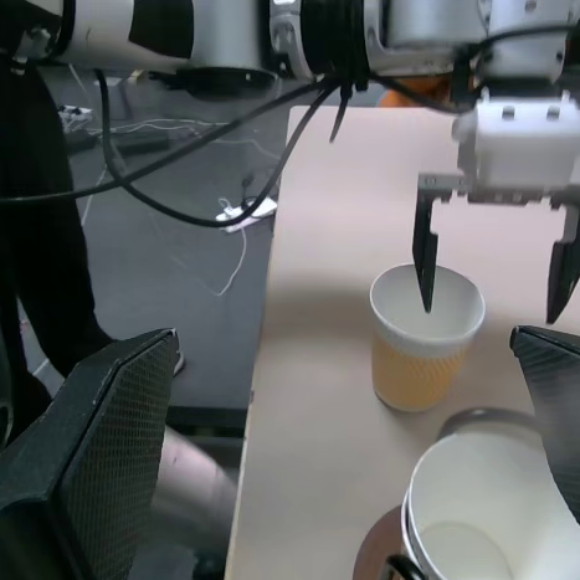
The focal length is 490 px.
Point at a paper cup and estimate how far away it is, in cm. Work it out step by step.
Position in the image: (420, 347)
Edges: (373, 339), (473, 336)
Size in pixels = √((473 - 373)² + (339 - 336)²) = 100 px
Real size ≈ 6.2 cm
Depth = focal length · real size / size in pixels = 490 · 6.2 / 100 = 30.4 cm
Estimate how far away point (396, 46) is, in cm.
26.9
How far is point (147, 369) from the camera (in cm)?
8.6
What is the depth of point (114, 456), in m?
0.07
